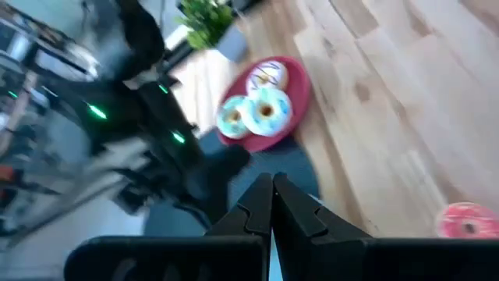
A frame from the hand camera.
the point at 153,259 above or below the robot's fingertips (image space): below
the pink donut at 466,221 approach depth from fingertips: 4.6 inches
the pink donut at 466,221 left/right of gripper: right
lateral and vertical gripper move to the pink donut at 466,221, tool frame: 8.2 inches right; 4.2 inches down
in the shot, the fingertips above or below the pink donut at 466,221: above
